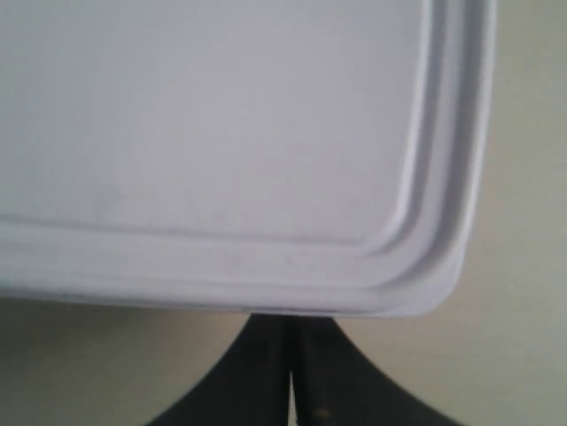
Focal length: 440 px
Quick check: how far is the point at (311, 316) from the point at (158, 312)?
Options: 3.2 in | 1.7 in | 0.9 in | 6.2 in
3.2 in
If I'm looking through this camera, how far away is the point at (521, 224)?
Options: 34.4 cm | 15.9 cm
15.9 cm
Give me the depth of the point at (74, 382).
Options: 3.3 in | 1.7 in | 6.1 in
6.1 in
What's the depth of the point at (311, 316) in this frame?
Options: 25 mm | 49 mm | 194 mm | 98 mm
98 mm
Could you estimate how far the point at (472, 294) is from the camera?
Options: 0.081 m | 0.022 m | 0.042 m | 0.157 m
0.157 m
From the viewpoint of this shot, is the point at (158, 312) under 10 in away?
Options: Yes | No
Yes
